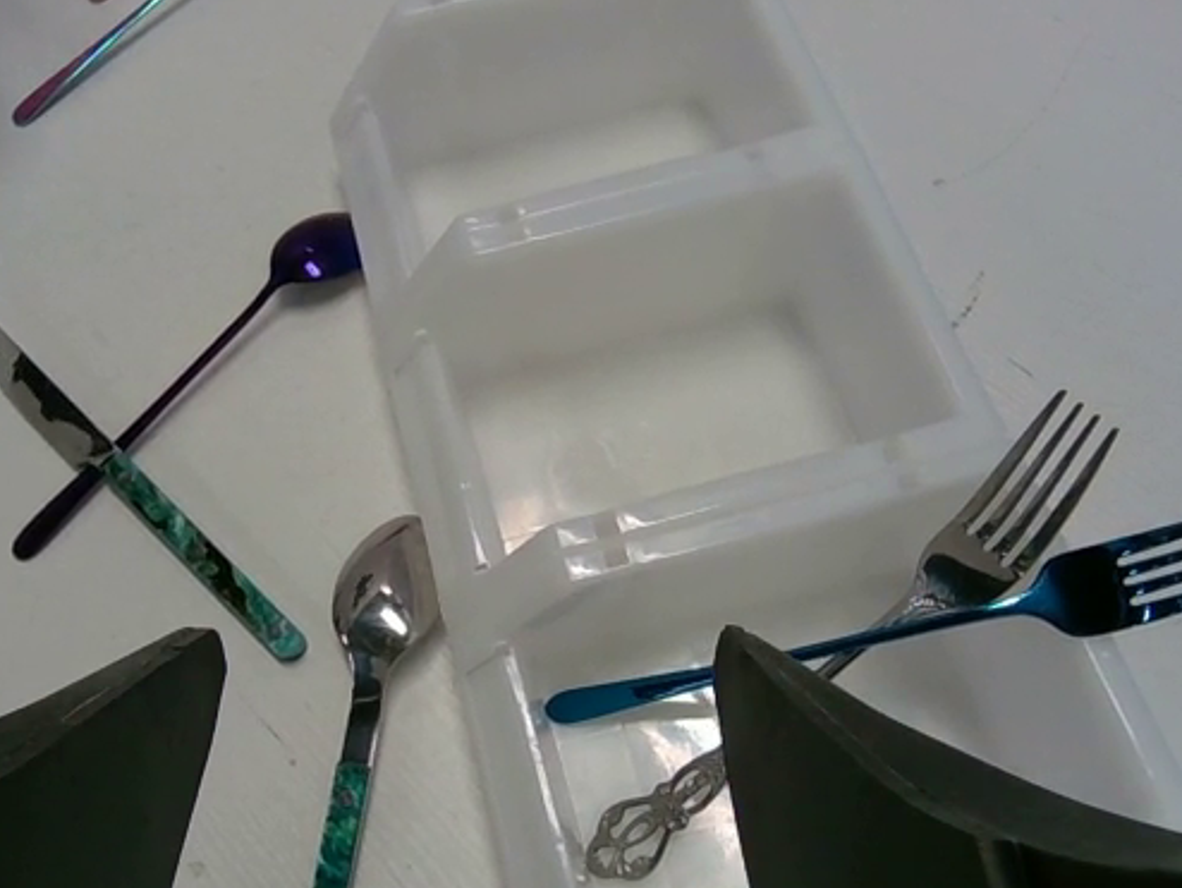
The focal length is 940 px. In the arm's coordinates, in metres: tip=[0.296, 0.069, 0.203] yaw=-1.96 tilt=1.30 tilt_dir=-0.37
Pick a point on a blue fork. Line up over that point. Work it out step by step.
Blue fork: at (1140, 566)
Where the gripper would land: (520, 800)
Offset right in the picture ≈ 0.166 m
Offset up in the picture ≈ 0.051 m
Picture right, in the arm's axes = (cos(yaw), sin(yaw)) = (cos(-1.96), sin(-1.96)) = (-0.379, -0.925)
Picture up, in the arm's axes = (-sin(yaw), cos(yaw)) = (0.925, -0.379)
Move = offset right × picture right + offset up × picture up = 0.166 × (-0.379, -0.925) + 0.051 × (0.925, -0.379) = (-0.016, -0.173) m
New position = tip + move = (0.296, 0.069) + (-0.016, -0.173) = (0.280, -0.104) m
Distance to move = √((-0.016)² + (-0.173)²) = 0.174 m
Lined up before the move (within 0.02 m)? 0.174 ≥ 0.02, so no
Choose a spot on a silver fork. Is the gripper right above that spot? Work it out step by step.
Silver fork: at (1020, 508)
Where the gripper would land: (520, 800)
Offset right in the picture ≈ 0.144 m
Offset up in the picture ≈ 0.073 m
Picture right, in the arm's axes = (cos(yaw), sin(yaw)) = (cos(-1.96), sin(-1.96)) = (-0.379, -0.925)
Picture up, in the arm's axes = (-sin(yaw), cos(yaw)) = (0.925, -0.379)
Move = offset right × picture right + offset up × picture up = 0.144 × (-0.379, -0.925) + 0.073 × (0.925, -0.379) = (0.013, -0.161) m
New position = tip + move = (0.296, 0.069) + (0.013, -0.161) = (0.309, -0.092) m
Distance to move = √(0.013² + (-0.161)²) = 0.162 m
Lined up (within 0.02 m)? 0.162 ≥ 0.02, so no
